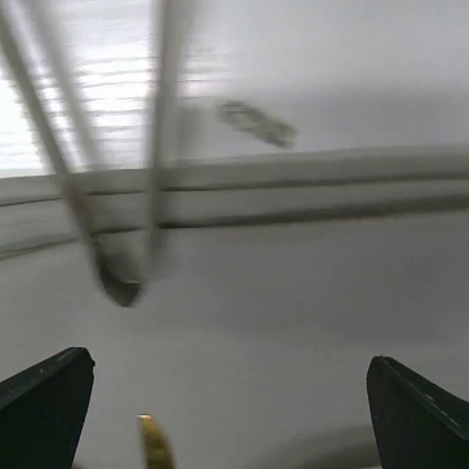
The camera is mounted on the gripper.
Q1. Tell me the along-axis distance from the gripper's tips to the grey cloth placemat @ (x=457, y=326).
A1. Approx. 0.057 m

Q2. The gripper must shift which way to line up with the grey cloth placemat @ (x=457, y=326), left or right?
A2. Right

